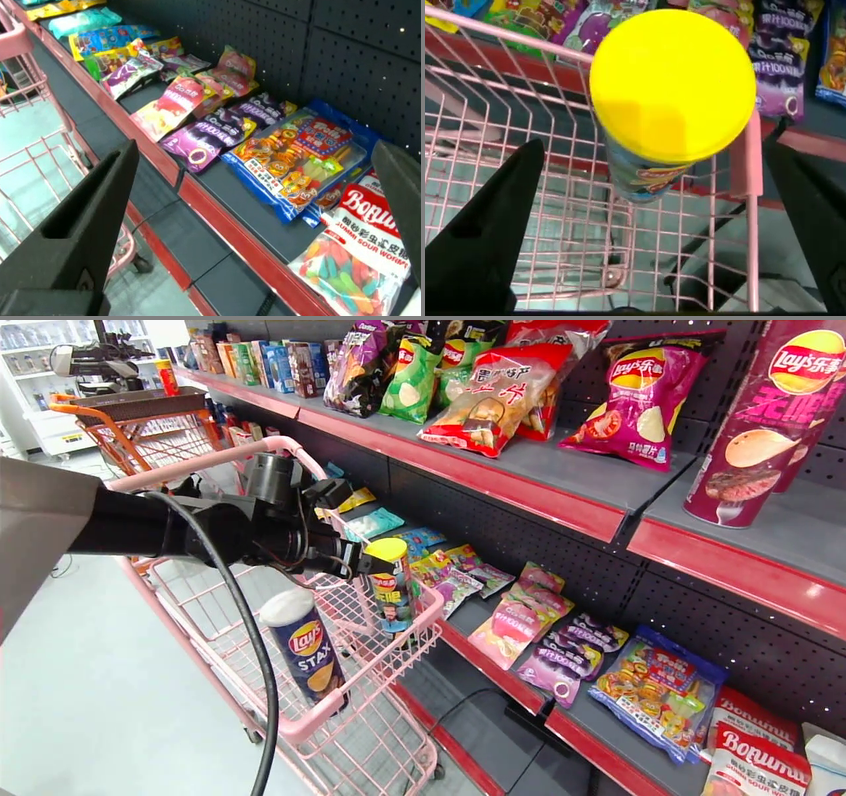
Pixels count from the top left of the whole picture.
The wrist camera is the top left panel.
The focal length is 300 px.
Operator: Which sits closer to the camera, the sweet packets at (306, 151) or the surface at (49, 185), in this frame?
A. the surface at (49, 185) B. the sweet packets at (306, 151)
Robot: B
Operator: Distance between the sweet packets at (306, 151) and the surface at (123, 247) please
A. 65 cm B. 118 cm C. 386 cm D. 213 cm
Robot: A
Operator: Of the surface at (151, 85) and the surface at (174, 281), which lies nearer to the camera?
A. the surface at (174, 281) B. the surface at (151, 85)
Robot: B
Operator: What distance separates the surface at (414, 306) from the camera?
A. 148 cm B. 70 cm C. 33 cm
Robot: C
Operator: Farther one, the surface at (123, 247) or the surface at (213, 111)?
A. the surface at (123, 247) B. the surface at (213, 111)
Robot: A
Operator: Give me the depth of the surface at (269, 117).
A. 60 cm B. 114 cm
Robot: A
